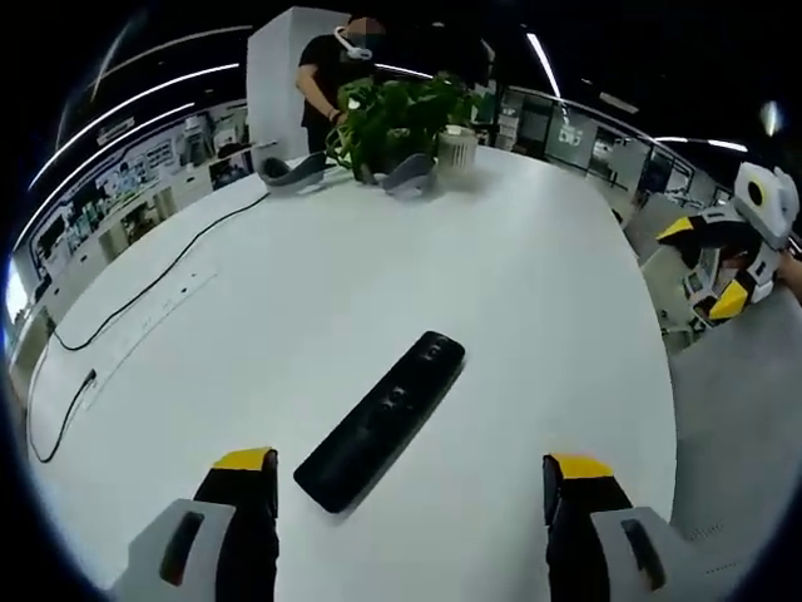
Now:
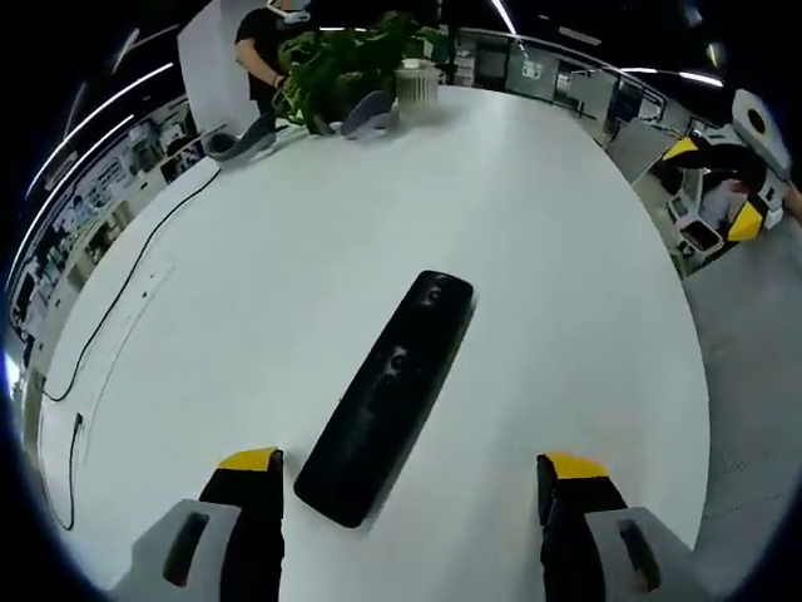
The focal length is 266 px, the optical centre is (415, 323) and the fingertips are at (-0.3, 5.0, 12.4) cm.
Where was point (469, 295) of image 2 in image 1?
[461, 355]
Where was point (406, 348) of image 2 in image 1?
[403, 388]
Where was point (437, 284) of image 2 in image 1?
[437, 343]
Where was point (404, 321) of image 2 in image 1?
[405, 368]
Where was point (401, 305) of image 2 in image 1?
[406, 355]
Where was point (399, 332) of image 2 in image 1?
[400, 376]
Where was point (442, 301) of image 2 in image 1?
[439, 357]
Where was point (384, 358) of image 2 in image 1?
[383, 393]
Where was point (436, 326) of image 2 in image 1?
[431, 374]
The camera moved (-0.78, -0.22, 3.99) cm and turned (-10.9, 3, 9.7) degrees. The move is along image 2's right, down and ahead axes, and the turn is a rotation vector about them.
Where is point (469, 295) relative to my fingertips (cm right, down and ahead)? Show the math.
In image 1: (461, 355)
Lens distortion: small
Without the rotation = (461, 355) rotated by (10.9, -3, -9.7) degrees = (447, 297)
Disparity in x = 447 - 469 = -22 px
Pixels from centre = 447 - 415 = 32 px
Depth = (focal length × move right - pixels from centre × move ahead) / disparity = (266 × (-0.78) - 32 × 3.99) / (-22) = (-207.48 - 127.68) / (-22) = -335.16 / (-22) = 15.2 cm
Right of the camera = (x - centre x) × depth / focal length = (469 - 415) × 15.2 / 266 = 3.1 cm
Down from the camera = (y - centre y) × depth / focal length = (295 - 323) × 15.2 / 266 = -1.6 cm
Offset = (right, down, depth) - fingertips = (3.1, -1.6, 15.2) - (-0.3, 5.0, 12.4) = (3.4, -6.6, 2.8) cm
Between the fingers? no
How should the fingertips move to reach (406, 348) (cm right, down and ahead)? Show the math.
In image 1: (403, 388)
Lens distortion: too large to triangulate
Depth ≈ 13.8 cm
Right of the camera = (x - centre x) × depth / focal length = (406 - 415) × 13.8 / 266 = -0.5 cm
Down from the camera = (y - centre y) × depth / focal length = (348 - 323) × 13.8 / 266 = 1.3 cm
Offset = (right, down, depth) - fingertips = (-0.5, 1.3, 13.8) - (-0.3, 5.0, 12.4) = (-0.2, -3.7, 1.4) cm
Between the fingers? no
